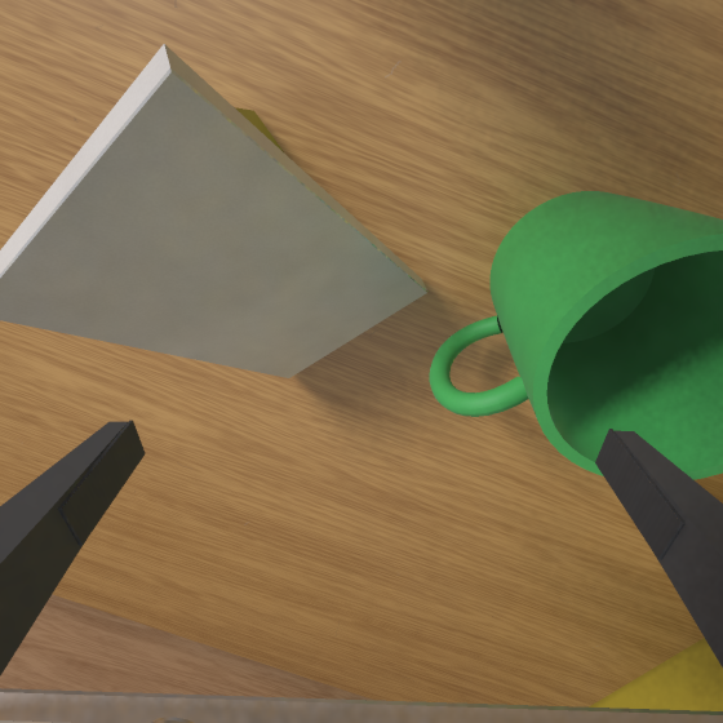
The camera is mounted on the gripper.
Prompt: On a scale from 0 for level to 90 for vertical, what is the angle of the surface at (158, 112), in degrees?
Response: 46

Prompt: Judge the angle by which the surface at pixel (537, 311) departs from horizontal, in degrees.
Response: 90

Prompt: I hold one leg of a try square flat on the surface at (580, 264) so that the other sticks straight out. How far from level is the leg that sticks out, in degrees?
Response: 0

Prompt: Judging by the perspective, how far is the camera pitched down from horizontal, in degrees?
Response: 60

